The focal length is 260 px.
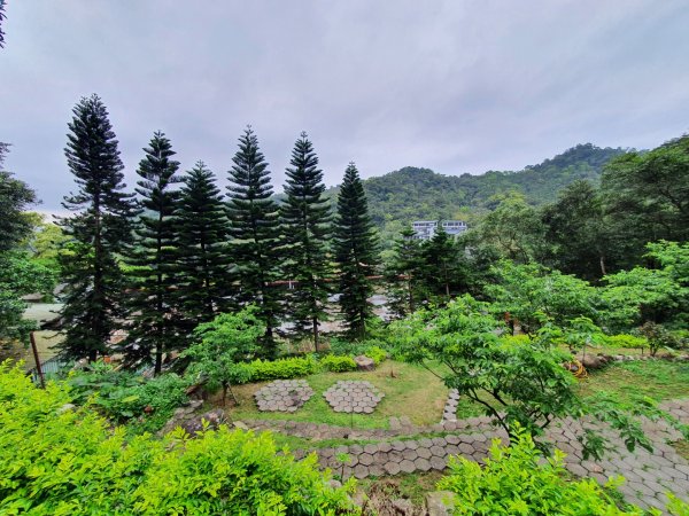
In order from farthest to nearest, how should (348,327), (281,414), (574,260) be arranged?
1. (574,260)
2. (348,327)
3. (281,414)

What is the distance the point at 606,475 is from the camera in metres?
3.13

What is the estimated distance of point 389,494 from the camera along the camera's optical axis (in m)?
2.83

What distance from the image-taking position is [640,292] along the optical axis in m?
5.07

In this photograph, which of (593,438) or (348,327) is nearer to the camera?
(593,438)

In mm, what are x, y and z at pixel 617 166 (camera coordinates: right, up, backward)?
(14936, 5000, -14148)

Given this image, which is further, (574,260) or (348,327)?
(574,260)

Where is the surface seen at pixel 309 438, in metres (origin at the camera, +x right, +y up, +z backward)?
(-0.58, -3.02, -4.31)

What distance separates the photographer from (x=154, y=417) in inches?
193

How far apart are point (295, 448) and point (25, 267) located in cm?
1057

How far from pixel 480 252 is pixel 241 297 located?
12.8 metres

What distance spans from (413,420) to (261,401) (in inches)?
128

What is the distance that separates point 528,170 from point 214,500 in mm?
86006

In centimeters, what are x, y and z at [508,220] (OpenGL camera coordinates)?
(971, 222, -1534)

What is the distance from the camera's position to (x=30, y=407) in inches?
77.4

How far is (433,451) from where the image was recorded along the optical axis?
3.66m

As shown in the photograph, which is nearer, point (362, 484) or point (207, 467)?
point (207, 467)

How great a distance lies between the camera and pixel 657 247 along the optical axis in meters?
7.25

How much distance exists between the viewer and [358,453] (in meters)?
3.65

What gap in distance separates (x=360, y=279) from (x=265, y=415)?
705 centimetres

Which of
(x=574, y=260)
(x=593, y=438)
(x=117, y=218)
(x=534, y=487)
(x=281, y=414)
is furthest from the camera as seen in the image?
(x=574, y=260)

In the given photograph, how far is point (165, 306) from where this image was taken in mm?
9094

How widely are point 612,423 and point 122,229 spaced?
12360 mm
